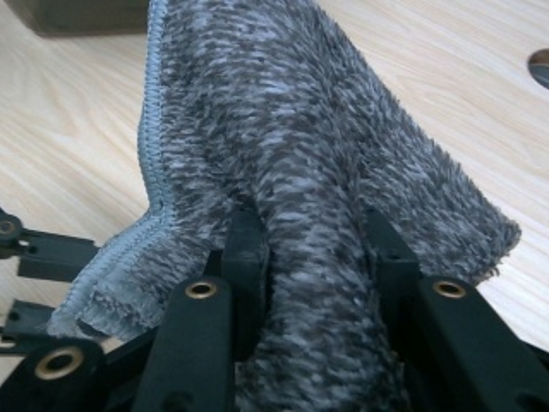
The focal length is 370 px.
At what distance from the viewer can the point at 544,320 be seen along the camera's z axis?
210 mm

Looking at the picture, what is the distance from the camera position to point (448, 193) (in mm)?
130

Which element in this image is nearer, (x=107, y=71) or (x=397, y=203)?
(x=397, y=203)

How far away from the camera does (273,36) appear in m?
0.108

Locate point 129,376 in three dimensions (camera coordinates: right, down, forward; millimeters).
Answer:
(-26, 30, 66)

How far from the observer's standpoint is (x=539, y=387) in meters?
0.049

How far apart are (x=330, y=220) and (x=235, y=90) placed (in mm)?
43

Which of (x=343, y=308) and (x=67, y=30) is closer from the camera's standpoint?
(x=343, y=308)

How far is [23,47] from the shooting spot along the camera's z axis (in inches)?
11.94

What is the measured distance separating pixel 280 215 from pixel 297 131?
0.022 meters

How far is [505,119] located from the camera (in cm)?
27.1

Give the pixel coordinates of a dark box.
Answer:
(72,16)

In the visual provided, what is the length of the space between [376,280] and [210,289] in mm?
36

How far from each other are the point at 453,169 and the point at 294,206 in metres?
0.077

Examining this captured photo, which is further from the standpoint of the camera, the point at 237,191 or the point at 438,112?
the point at 438,112

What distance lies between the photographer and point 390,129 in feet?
0.429

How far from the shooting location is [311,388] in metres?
0.073

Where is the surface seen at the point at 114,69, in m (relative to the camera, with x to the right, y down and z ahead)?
(-0.127, -0.108, 0.293)
